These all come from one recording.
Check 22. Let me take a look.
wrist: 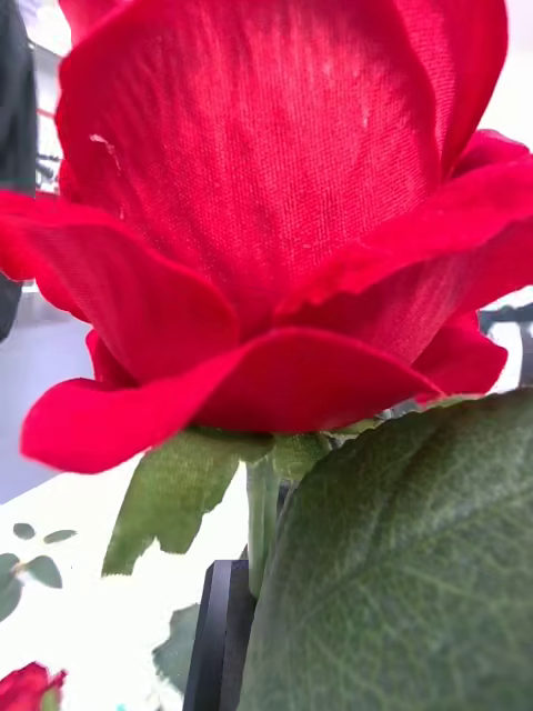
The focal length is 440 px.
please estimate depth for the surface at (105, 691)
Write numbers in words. Forty centimetres.
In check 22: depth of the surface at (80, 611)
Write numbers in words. Forty-seven centimetres.
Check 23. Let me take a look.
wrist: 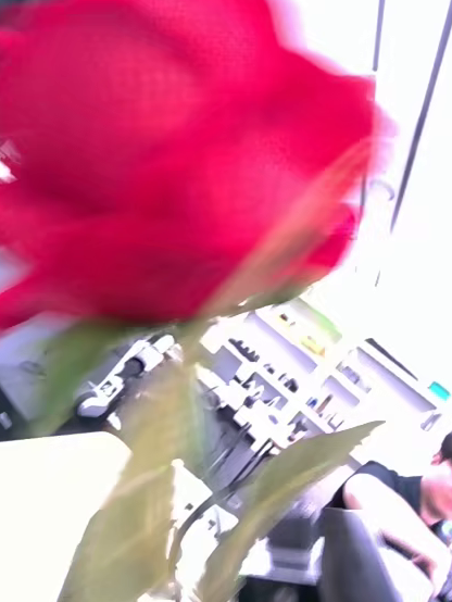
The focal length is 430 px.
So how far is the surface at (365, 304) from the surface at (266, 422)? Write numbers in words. Three hundred thirty-one centimetres.
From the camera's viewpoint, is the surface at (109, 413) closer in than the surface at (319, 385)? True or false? True.
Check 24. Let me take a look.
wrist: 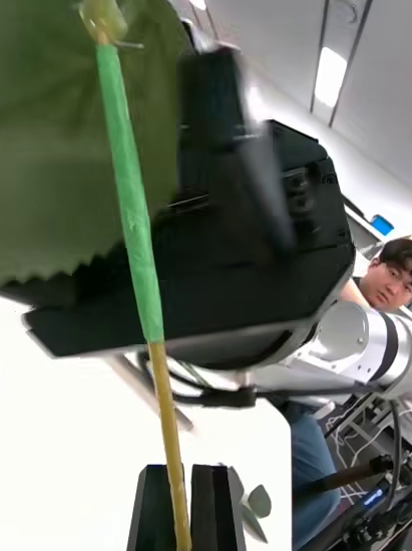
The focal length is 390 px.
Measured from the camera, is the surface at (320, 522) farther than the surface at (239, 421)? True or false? True.
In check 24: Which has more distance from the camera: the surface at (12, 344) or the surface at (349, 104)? The surface at (349, 104).
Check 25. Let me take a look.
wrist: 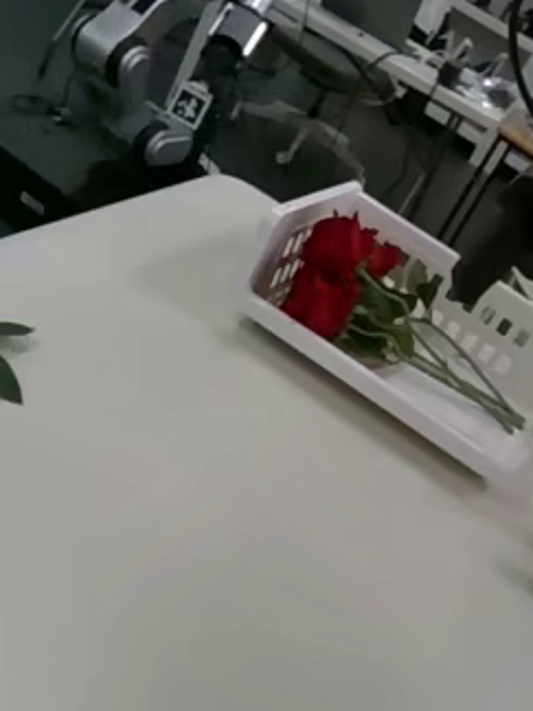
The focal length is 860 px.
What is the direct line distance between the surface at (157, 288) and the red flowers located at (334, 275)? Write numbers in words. Eighteen centimetres.
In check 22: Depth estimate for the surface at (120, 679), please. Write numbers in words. Forty-one centimetres.
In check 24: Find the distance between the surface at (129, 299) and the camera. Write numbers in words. Thirteen centimetres.
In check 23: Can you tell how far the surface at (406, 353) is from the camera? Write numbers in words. Five hundred thirty-five centimetres.
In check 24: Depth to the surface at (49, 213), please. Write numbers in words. Ten centimetres.
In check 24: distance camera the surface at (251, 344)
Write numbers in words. Seventeen centimetres.
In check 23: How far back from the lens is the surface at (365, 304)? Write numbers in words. Five hundred sixty-nine centimetres.
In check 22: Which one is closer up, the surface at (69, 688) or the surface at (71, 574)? The surface at (69, 688).
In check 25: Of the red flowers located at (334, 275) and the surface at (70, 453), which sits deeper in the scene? The red flowers located at (334, 275).
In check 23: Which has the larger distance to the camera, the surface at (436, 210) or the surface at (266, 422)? The surface at (436, 210).
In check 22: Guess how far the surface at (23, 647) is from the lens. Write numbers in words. Forty-two centimetres.
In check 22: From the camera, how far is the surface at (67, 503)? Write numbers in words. Sixty-two centimetres.
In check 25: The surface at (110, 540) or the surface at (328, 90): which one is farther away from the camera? The surface at (328, 90).
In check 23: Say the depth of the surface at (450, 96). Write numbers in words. Two hundred fifty-three centimetres.
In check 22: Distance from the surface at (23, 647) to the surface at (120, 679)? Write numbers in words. Ten centimetres.
